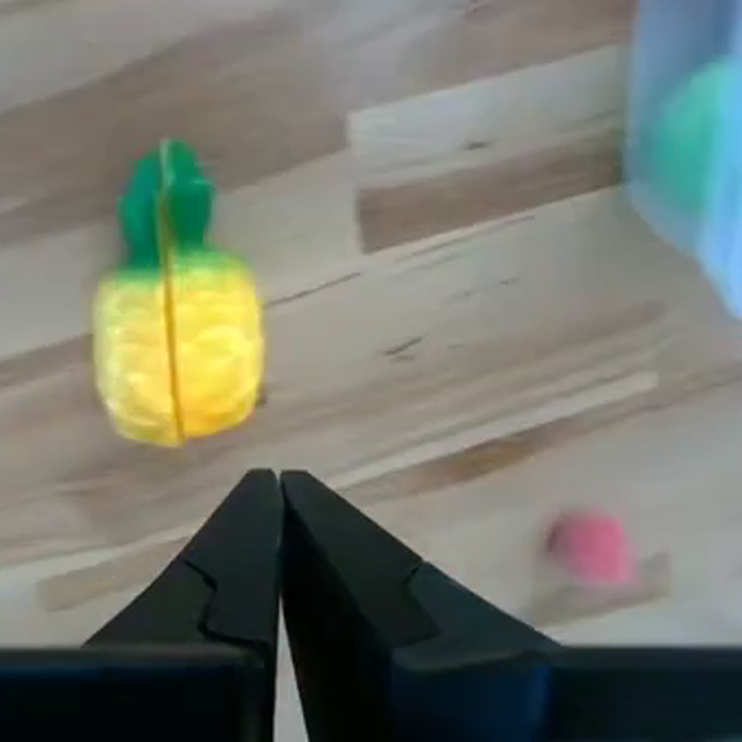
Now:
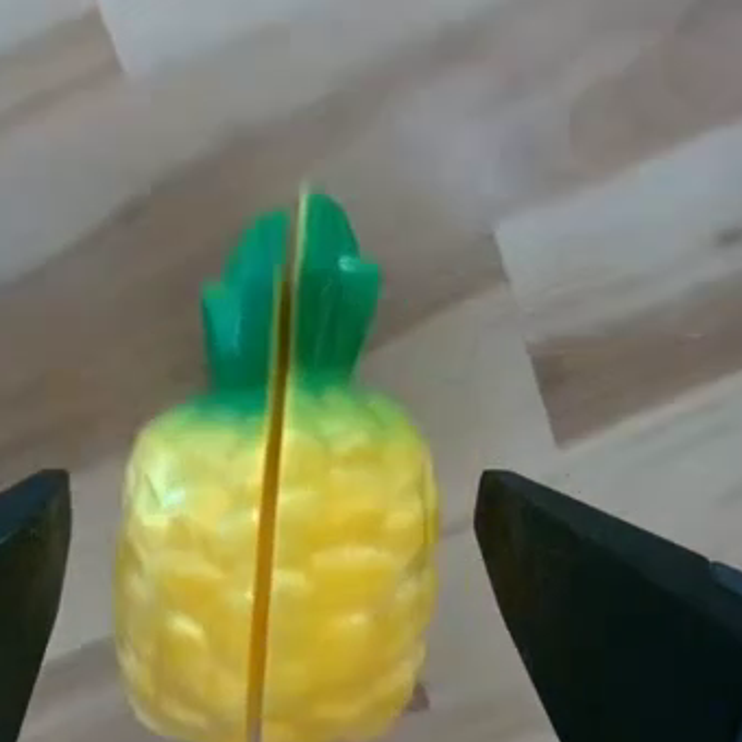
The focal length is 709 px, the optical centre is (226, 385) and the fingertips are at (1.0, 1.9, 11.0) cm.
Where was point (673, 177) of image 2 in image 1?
[451, 103]
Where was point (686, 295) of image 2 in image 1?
[450, 174]
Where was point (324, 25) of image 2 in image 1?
out of view
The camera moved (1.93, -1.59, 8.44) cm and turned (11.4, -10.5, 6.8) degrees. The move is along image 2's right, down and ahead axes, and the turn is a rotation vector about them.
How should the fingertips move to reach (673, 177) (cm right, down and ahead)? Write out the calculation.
Match in image 1: (451, 103)
Lens distortion: small
Without the rotation = (451, 103) rotated by (-11.4, 10.5, -6.8) degrees = (557, 210)
Shift in x = 557 − 673 = -116 px
Pixels from centre = 557 − 226 = 331 px
Depth = (focal length × move right − pixels from centre × move ahead) ÷ shift = (709 × 1.93 − 331 × 8.44) ÷ (-116) = (1368.37 − 2793.64) ÷ (-116) = -1425.27 ÷ (-116) = 12.3 cm
Right of the camera = (x − centre x) × depth ÷ focal length = (673 − 226) × 12.3 ÷ 709 = 7.8 cm
Down from the camera = (y − centre y) × depth ÷ focal length = (177 − 385) × 12.3 ÷ 709 = -3.6 cm
Offset = (right, down, depth) − fingertips = (7.8, -3.6, 12.3) − (1.0, 1.9, 11.0) = (6.8, -5.5, 1.3) cm
Between the fingers? no
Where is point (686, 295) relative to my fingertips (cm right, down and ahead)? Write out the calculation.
Match in image 1: (450, 174)
Lens distortion: small
Without the rotation = (450, 174) rotated by (-11.4, 10.5, -6.8) degrees = (570, 278)
Shift in x = 570 − 686 = -116 px
Pixels from centre = 570 − 226 = 344 px
Depth = (focal length × move right − pixels from centre × move ahead) ÷ shift = (709 × 1.93 − 344 × 8.44) ÷ (-116) = (1368.37 − 2903.36) ÷ (-116) = -1534.99 ÷ (-116) = 13.2 cm
Right of the camera = (x − centre x) × depth ÷ focal length = (686 − 226) × 13.2 ÷ 709 = 8.6 cm
Down from the camera = (y − centre y) × depth ÷ focal length = (295 − 385) × 13.2 ÷ 709 = -1.7 cm
Offset = (right, down, depth) − fingertips = (8.6, -1.7, 13.2) − (1.0, 1.9, 11.0) = (7.6, -3.6, 2.2) cm
Between the fingers? no
